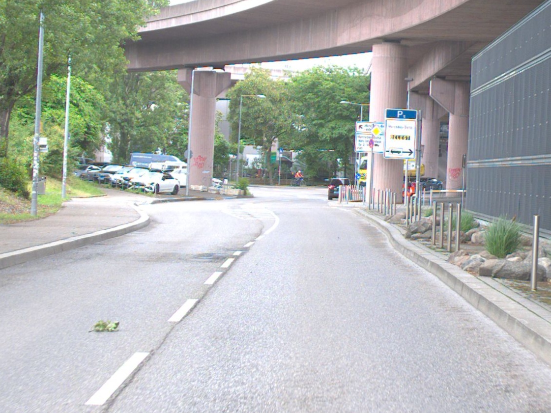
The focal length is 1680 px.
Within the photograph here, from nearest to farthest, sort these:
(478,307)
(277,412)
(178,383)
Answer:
1. (277,412)
2. (178,383)
3. (478,307)

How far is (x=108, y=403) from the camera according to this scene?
1098 cm

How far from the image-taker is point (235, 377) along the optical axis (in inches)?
487

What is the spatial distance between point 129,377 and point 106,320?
15.2 feet

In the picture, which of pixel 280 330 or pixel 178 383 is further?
pixel 280 330

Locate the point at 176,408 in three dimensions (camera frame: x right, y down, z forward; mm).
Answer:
(-632, 1281, 10777)

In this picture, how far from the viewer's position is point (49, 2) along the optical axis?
44.0 meters

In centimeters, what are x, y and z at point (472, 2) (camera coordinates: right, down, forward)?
(823, -851, 7017)

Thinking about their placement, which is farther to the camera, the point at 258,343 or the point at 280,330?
the point at 280,330

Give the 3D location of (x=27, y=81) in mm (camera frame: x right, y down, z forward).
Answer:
(-9447, -4754, 64657)

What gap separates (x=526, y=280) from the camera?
2231cm

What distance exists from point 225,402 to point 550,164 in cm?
3257

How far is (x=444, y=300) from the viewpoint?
67.3 ft

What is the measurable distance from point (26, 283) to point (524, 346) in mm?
9435

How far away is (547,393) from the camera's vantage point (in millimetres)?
11665

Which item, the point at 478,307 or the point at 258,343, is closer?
the point at 258,343

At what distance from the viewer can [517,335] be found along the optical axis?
52.4 ft

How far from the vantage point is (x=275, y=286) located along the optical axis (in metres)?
22.6

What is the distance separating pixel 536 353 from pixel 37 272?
11.8 m

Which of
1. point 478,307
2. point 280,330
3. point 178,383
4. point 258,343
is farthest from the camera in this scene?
point 478,307

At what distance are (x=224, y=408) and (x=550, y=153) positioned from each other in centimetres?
3303

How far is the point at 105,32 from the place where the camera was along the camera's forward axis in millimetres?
53209

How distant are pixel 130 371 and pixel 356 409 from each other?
8.27ft
